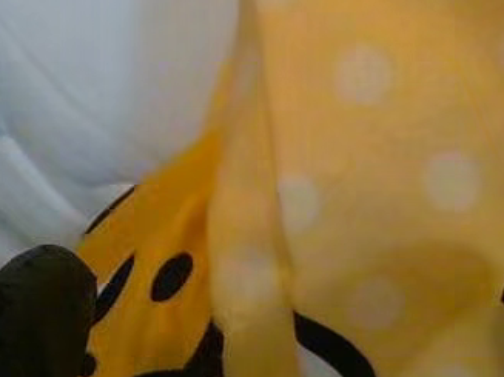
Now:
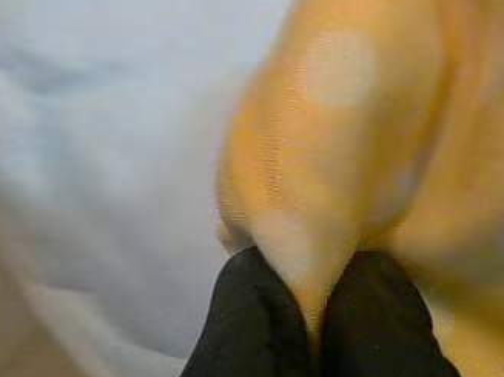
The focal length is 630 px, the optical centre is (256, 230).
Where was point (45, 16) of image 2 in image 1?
out of view
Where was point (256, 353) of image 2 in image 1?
on the gripper
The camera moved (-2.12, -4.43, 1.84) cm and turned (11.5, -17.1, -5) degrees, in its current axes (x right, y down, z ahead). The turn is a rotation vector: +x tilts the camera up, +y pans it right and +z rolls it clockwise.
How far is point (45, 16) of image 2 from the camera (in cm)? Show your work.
Same point in image 1: out of view, so can't triangulate
Depth by eye ≈ 28.0 cm
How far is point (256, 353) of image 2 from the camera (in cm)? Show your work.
Same point in image 1: it moves with the camera, so can't triangulate
Depth by eye ≈ 6.6 cm
